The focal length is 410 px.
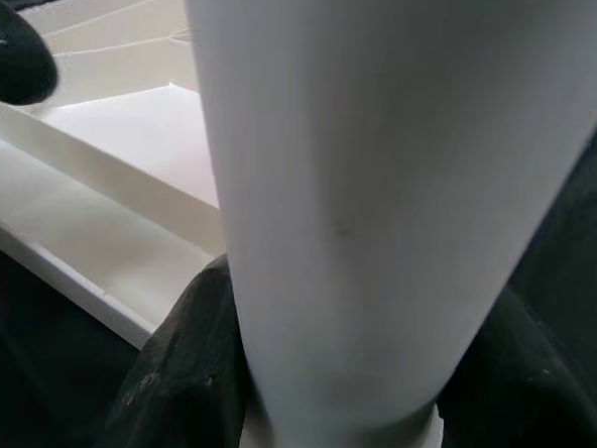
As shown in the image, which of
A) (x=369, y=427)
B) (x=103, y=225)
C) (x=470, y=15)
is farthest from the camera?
(x=103, y=225)

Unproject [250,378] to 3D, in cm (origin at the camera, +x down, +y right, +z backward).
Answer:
(2.5, -0.8, -6.6)

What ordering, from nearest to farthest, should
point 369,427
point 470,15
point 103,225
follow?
point 470,15 → point 369,427 → point 103,225

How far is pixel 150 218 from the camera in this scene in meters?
0.219

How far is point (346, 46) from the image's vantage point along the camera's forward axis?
0.045 meters

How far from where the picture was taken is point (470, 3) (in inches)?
1.63

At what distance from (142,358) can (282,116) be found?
0.041m

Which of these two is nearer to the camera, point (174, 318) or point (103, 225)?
point (174, 318)

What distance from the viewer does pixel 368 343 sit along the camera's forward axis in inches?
2.13

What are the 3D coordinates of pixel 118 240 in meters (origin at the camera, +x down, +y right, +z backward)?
(0.008, -0.091, -0.206)

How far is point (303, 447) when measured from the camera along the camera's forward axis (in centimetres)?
6.7

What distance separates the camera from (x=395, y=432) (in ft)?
0.212

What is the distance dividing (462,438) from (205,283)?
4.7 cm

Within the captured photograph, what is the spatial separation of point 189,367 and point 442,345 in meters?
0.035

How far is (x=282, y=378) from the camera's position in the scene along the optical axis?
0.062 m

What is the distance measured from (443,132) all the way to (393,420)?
0.142 feet

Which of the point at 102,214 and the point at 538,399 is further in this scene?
the point at 102,214

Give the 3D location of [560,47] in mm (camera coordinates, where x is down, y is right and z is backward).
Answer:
(-19, 28, -44)

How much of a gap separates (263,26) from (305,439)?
61mm

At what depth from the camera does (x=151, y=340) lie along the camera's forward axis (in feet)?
0.210

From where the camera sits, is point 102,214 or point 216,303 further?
point 102,214

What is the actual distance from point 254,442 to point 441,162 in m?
0.058

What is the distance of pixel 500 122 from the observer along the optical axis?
4.9cm
